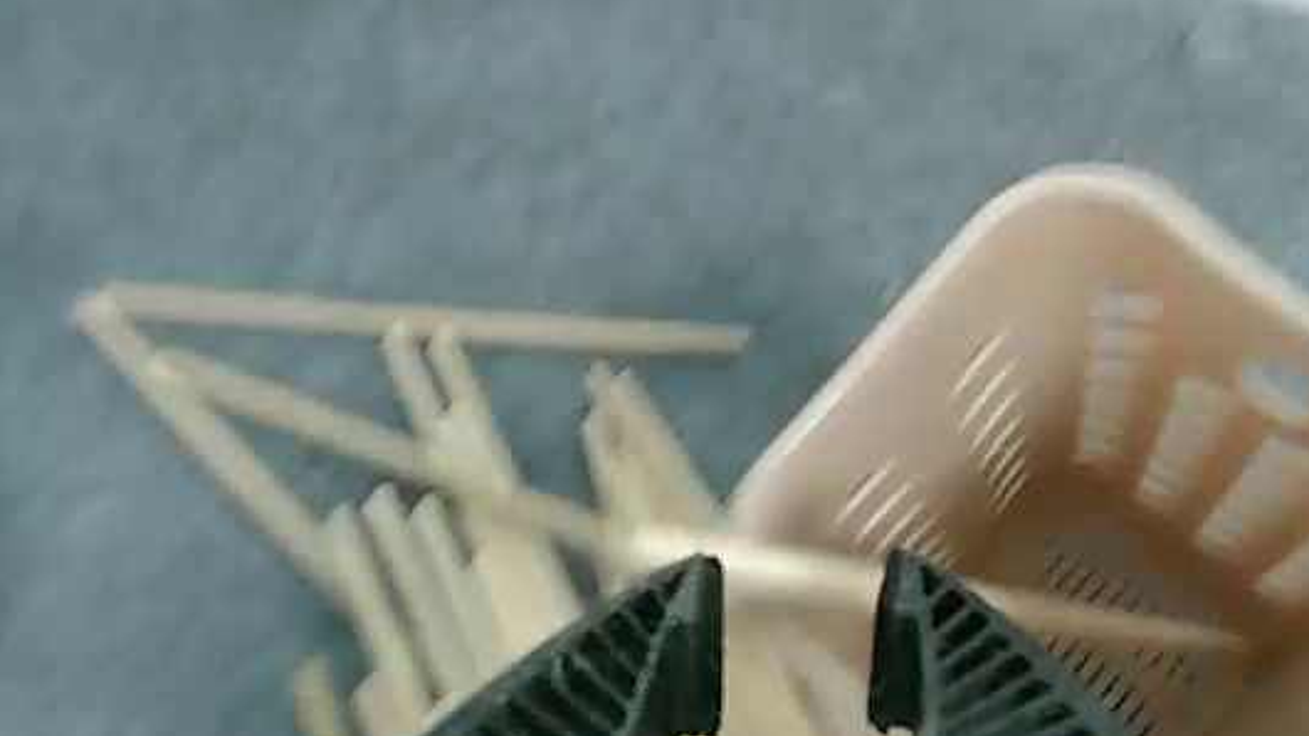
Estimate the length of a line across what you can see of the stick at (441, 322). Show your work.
Real size ≈ 18.6 cm
Endpoints: (116, 299), (744, 344)
Apparent size = √((744 - 116)² + (344 - 299)²) = 630 px
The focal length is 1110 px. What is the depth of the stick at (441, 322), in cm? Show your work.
Distance from the camera = focal length · real size / apparent size = 1110 · 18.6 / 630 = 32.8 cm
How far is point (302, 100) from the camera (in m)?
0.378
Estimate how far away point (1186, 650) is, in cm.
27.2
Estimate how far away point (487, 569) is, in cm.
28.0
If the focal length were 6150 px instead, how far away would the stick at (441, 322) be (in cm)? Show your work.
Distance from the camera = focal length · real size / apparent size = 6150 · 18.6 / 630 = 181.6 cm
